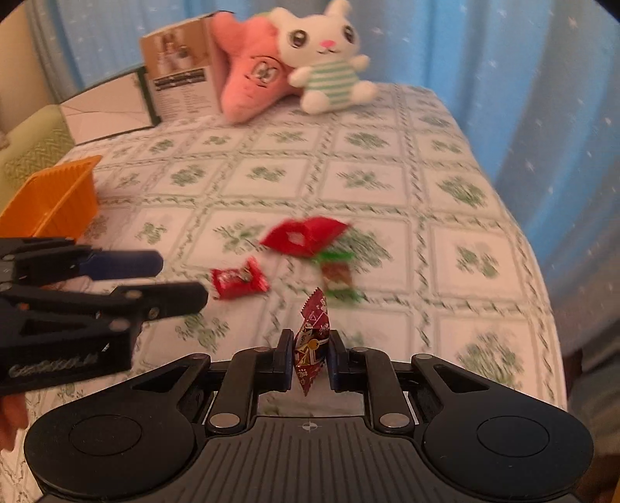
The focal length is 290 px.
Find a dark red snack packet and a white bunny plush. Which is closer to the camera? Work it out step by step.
Dark red snack packet: pixel (300, 238), depth: about 21.1 cm
White bunny plush: pixel (319, 46), depth: about 30.6 cm
Compare the depths: 21.1 < 30.6
Closer to the camera: dark red snack packet
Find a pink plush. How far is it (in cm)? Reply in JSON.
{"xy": [257, 81], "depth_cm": 36.6}
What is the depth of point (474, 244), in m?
0.219
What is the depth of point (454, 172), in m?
0.277
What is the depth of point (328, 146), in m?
0.320
